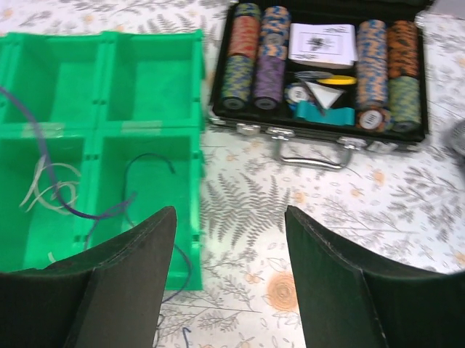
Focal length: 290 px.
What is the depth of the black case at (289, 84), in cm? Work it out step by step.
Real span ≈ 29.4 cm
Edge pixels: (213, 84), (425, 84)
Span in pixels = 425 - 213 = 212 px
Depth = focal length × real span / span in pixels = 290 × 29.4 / 212 = 40.2 cm
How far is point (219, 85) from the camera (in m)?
0.395
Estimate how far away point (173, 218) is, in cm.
14.3
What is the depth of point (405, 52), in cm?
39.8
